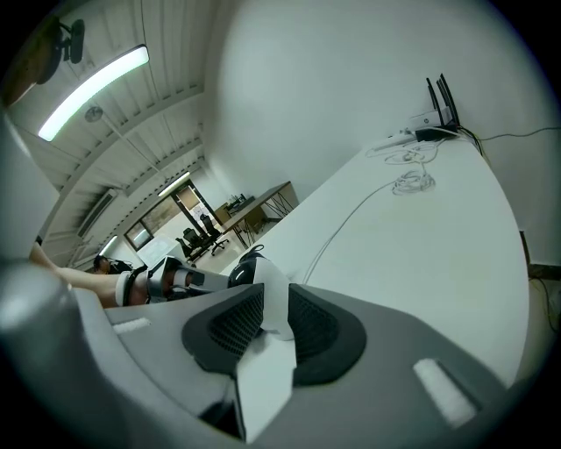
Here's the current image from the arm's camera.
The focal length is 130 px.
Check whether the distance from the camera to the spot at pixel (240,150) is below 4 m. Yes
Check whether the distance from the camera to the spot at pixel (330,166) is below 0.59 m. No
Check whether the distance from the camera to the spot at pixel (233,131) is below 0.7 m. No
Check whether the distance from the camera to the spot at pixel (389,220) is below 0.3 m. Yes
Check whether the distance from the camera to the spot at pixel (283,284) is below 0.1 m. No
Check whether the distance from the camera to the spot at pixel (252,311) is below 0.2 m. Yes
